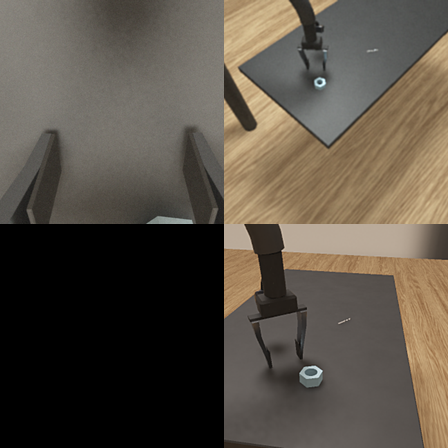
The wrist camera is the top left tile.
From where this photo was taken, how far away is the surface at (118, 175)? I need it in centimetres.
The camera is 14.9 cm from the surface at (118, 175).
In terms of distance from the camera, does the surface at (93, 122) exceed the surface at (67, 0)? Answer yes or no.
Yes.
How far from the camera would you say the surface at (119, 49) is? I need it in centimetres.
Around 11.1 cm.
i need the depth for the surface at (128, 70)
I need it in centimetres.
Maybe 11.6 cm.
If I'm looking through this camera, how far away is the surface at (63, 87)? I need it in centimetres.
Its depth is about 11.9 cm.
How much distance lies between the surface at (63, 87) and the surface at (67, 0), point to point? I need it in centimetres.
3.5 cm or so.
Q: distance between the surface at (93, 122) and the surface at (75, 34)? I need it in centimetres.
Just about 4.2 cm.
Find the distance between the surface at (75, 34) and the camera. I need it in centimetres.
It's roughly 10.7 cm from the lens.
